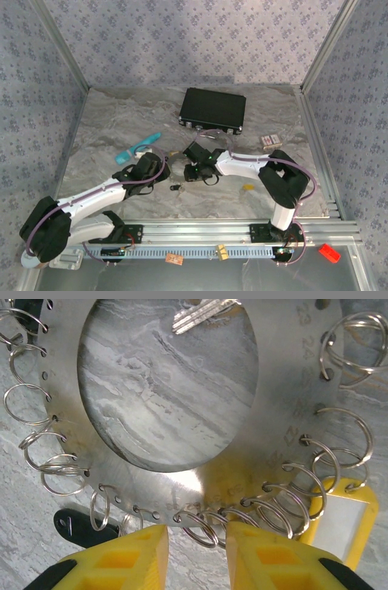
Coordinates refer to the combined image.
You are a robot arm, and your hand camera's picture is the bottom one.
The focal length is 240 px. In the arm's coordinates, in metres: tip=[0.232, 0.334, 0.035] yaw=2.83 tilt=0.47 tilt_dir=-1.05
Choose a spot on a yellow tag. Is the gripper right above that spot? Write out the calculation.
Yellow tag: at (339, 520)
Where the gripper would land: (207, 521)
Error right in the image ≈ 0.052 m
Error up in the image ≈ 0.004 m
Image right, in the arm's axes = (cos(yaw), sin(yaw)) = (cos(2.83), sin(2.83)) = (-0.952, 0.307)
Image up, in the arm's axes = (-sin(yaw), cos(yaw)) = (-0.307, -0.952)
Move = error right · image right + error up · image up = 0.052 · (-0.952, 0.307) + 0.004 · (-0.307, -0.952) = (-0.051, 0.012) m
Target = tip + move = (0.232, 0.334) + (-0.051, 0.012) = (0.181, 0.346) m
Distance to move = √((-0.051)² + 0.012²) = 0.052 m
Lined up (within 0.02 m)? 0.052 ≥ 0.02, so no
